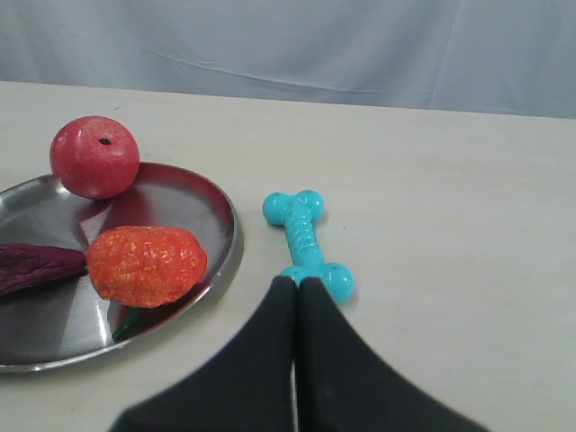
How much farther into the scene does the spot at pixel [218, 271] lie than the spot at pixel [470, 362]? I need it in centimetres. 5.5cm
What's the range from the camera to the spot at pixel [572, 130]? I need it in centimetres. 59.9cm
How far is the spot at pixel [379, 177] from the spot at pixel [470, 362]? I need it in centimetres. 24.2cm
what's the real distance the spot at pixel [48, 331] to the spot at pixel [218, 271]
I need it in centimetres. 13.0cm
